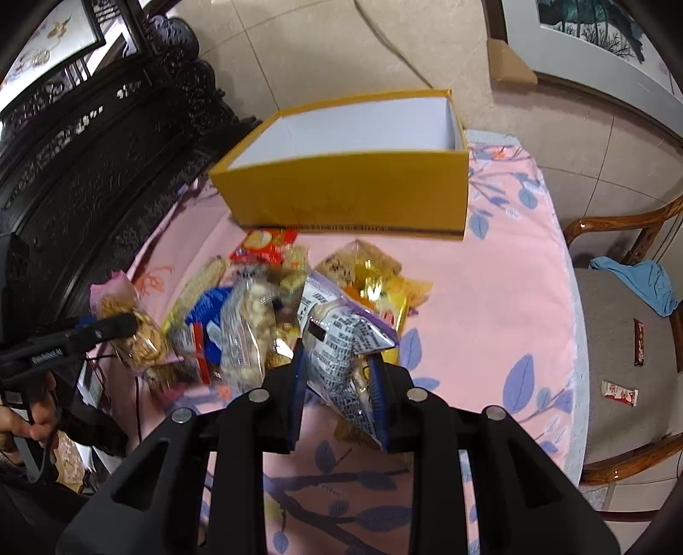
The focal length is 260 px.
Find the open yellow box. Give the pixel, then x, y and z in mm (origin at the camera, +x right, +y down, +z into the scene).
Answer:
(350, 197), at (13, -91, 280)

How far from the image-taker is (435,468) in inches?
1.72

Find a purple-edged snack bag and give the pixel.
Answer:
[342, 342]

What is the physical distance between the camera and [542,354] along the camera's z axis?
185 mm

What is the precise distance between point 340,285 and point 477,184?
264mm

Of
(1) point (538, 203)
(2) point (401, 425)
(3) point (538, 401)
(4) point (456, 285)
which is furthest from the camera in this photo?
(1) point (538, 203)

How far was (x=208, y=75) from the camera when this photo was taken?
0.379 meters

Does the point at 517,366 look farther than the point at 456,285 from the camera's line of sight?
No

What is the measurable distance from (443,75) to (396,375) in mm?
539

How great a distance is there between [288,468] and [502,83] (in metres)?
0.672

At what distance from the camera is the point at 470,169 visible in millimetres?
361

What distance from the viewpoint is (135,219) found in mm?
405

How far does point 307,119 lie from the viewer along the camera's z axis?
42.7 centimetres

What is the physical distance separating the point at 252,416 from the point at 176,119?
68.9cm

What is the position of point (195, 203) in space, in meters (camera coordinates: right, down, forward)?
(-0.344, -0.182, 0.546)

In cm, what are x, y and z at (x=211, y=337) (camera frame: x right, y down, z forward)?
(-13.3, 6.0, 24.7)

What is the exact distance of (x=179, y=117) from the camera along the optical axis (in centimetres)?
46.1

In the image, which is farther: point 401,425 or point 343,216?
point 343,216

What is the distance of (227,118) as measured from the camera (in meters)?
0.473
